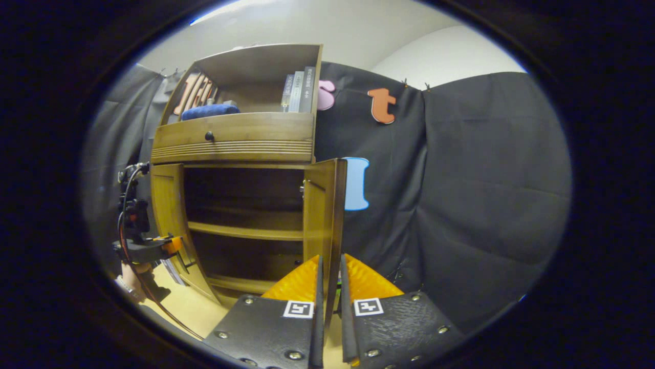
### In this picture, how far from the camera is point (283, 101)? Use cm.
49.8

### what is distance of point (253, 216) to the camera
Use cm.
57.6

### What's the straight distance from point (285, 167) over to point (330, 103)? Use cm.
65.4

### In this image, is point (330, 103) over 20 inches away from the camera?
Yes

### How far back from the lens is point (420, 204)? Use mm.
891

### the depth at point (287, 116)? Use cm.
37.7

